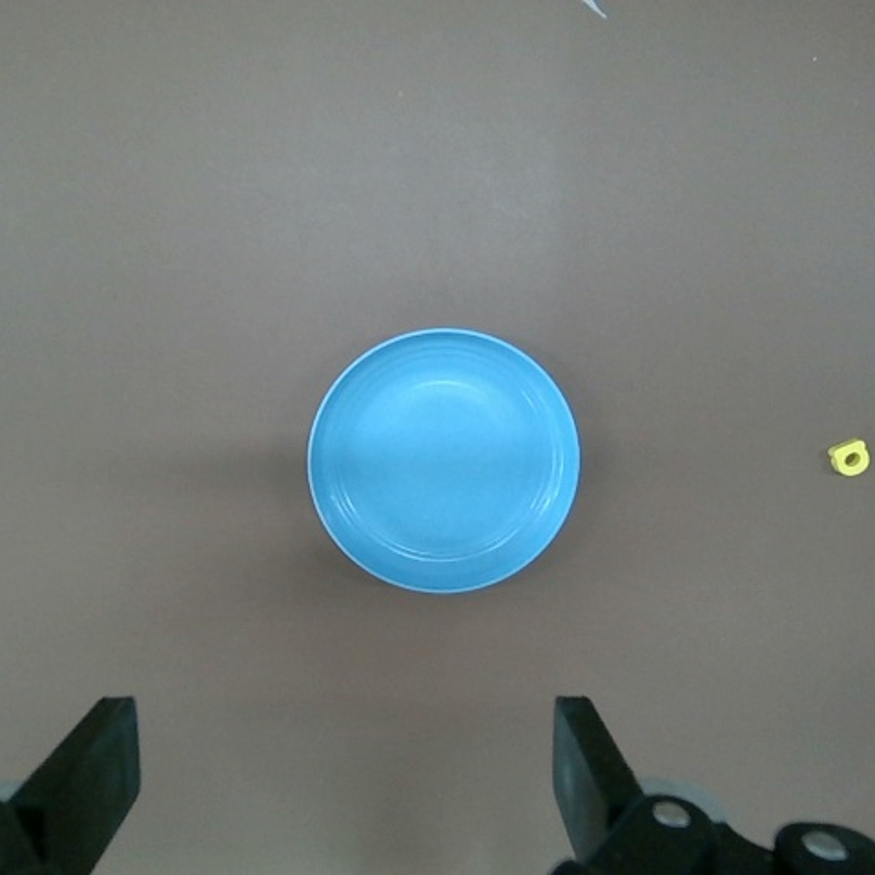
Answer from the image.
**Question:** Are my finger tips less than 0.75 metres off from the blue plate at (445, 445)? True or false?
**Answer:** true

